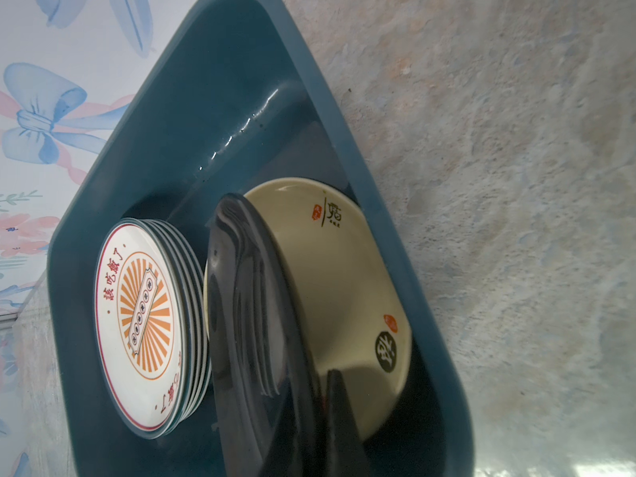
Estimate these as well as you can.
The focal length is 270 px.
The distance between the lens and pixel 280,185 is 6.5 inches.
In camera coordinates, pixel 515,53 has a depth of 5.3 inches.
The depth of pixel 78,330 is 11.1 inches.
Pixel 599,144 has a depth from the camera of 4.7 inches.
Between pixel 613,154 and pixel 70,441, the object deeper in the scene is pixel 70,441.
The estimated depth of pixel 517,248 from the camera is 5.3 inches.
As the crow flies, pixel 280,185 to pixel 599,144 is 6.0 inches.
